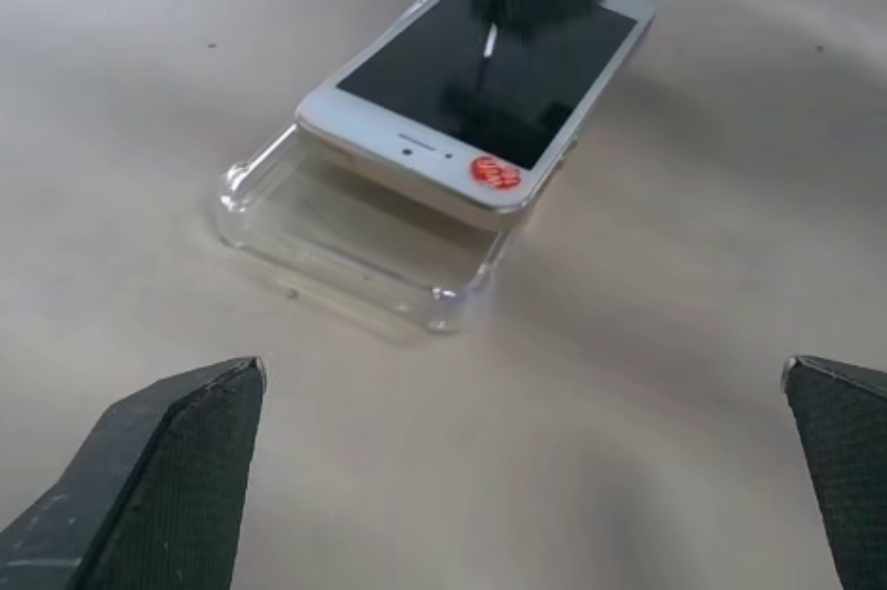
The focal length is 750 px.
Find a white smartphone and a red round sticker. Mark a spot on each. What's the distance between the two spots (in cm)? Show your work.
White smartphone: at (463, 122), depth ~ 16.6 cm
Red round sticker: at (492, 172), depth ~ 15.6 cm
Gap across the image ~ 1.5 cm
Depth gap = 16.6 - 15.6 = 1.0 cm
Total distance = sqrt(gap across the image**2 + depth gap**2) = sqrt(1.5**2 + 1.0**2) = 1.8 cm
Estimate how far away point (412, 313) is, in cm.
14.6
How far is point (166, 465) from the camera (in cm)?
6.9
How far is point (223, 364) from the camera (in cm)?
9.5
